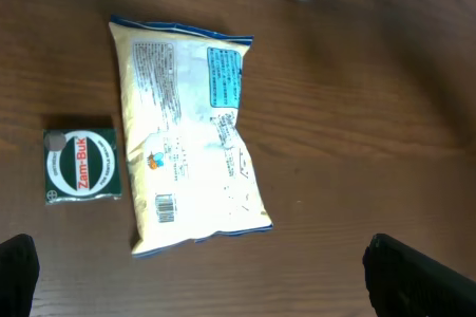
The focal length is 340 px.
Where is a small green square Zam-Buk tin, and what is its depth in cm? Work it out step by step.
Location: (81, 150)
Edges: (45, 167), (118, 164)
Span in pixels = sqrt((118 - 45)^2 + (167 - 164)^2) = 73 px
Actual span ≈ 6.0 cm
Distance from the camera = focal length * actual span / span in pixels = 340 * 6.0 / 73 = 27.9 cm
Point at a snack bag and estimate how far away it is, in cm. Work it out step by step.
Location: (198, 202)
Edges: (180, 25), (202, 238)
Span in pixels = sqrt((202 - 180)^2 + (238 - 25)^2) = 214 px
Actual span ≈ 19.6 cm
Distance from the camera = focal length * actual span / span in pixels = 340 * 19.6 / 214 = 31.1 cm
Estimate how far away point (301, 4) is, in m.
0.440
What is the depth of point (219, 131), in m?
0.303
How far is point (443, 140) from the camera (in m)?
0.491
